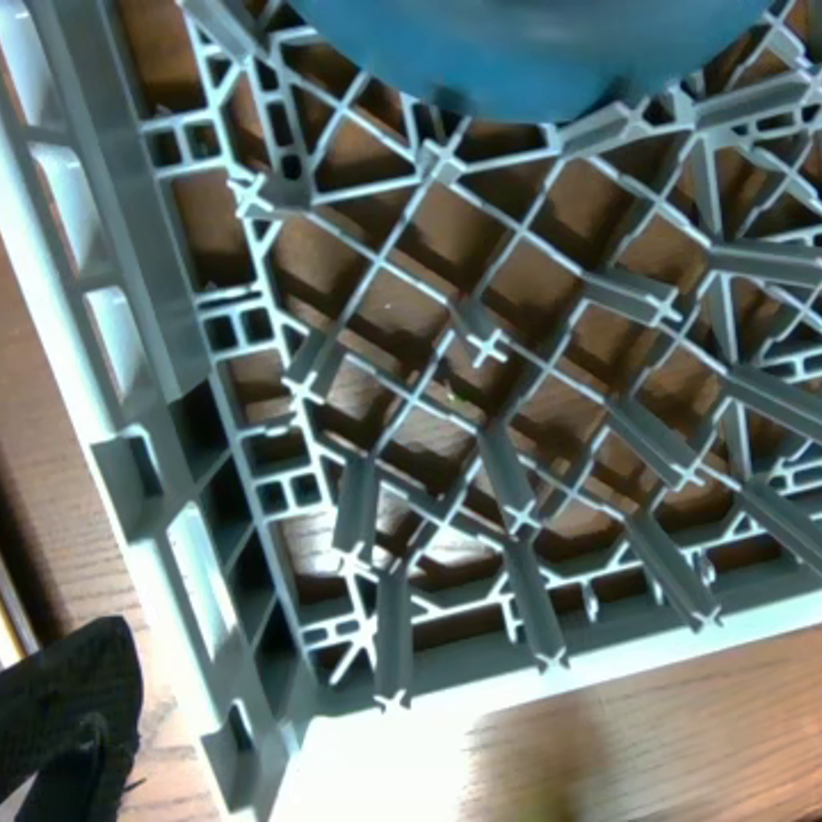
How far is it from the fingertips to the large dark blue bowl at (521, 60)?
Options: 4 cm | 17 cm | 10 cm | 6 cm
17 cm
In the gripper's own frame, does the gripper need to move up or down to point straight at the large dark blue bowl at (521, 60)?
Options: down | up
up
